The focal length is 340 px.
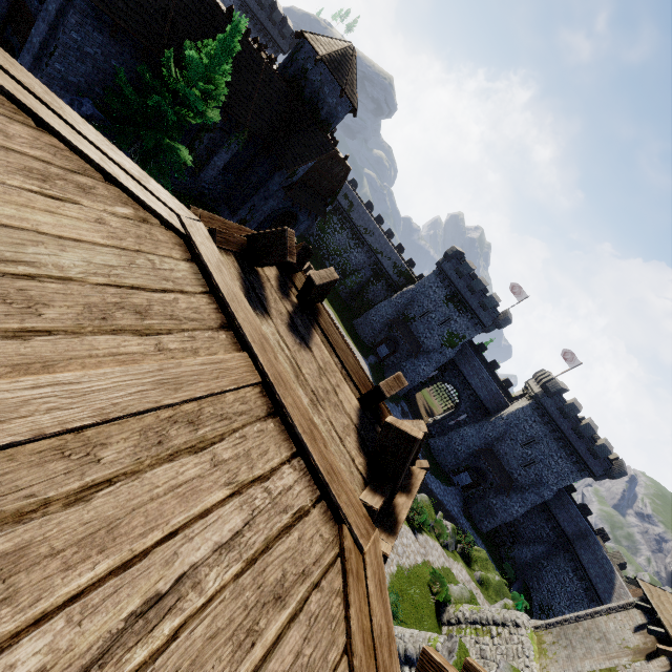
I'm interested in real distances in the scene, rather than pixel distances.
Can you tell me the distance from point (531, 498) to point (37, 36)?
5412cm

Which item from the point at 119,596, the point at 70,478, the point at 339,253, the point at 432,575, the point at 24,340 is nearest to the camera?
the point at 119,596

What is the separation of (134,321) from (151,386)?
1.35 feet

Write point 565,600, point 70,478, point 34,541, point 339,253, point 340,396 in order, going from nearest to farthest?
point 34,541
point 70,478
point 340,396
point 565,600
point 339,253

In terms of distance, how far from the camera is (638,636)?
1444 centimetres

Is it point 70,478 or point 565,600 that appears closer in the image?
point 70,478

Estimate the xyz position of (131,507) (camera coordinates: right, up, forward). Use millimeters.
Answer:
(-775, -652, 1275)

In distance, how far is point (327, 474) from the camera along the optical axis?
2168 mm

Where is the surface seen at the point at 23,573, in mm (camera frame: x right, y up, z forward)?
(-900, -685, 968)

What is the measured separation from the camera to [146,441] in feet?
4.80

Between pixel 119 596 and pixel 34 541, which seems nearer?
pixel 34 541

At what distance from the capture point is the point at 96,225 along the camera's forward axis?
6.45 ft

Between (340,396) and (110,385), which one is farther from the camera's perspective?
(340,396)

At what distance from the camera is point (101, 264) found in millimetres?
1831

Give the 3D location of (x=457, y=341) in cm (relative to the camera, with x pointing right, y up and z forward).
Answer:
(1557, -74, 4312)

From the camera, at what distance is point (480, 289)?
1610 inches

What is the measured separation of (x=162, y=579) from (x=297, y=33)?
97.9ft

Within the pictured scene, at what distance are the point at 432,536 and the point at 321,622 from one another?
2911 cm

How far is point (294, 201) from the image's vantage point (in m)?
24.5

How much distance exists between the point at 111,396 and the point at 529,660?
2315 centimetres

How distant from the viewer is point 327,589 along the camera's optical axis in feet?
5.75

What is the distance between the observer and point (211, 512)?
59.5 inches

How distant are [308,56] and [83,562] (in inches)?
1142
